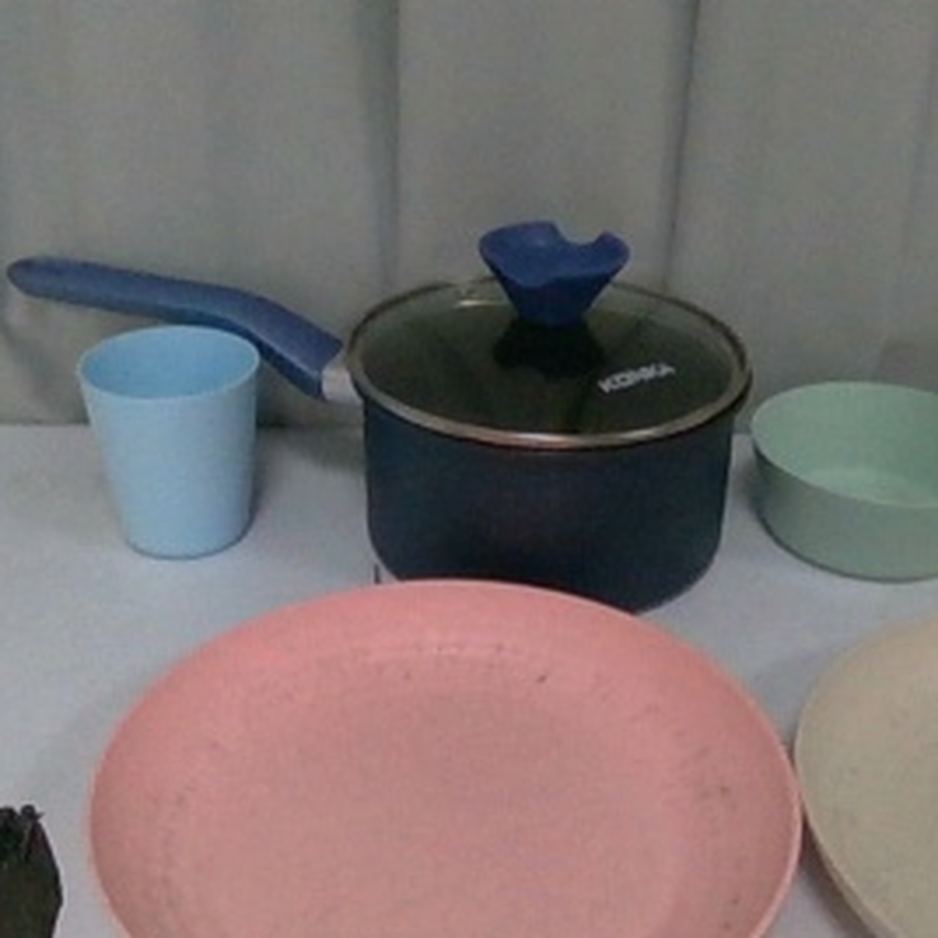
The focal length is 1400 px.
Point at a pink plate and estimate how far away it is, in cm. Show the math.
Location: (439, 838)
Edges: (92, 834), (799, 834)
Size in the image = 799 − 92 = 707 px
True size ≈ 21.8 cm
Depth = focal length × true size ÷ size in the image = 1400 × 21.8 ÷ 707 = 43.2 cm
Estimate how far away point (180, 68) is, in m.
0.591
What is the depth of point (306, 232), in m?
0.640
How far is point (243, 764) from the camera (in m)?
0.488
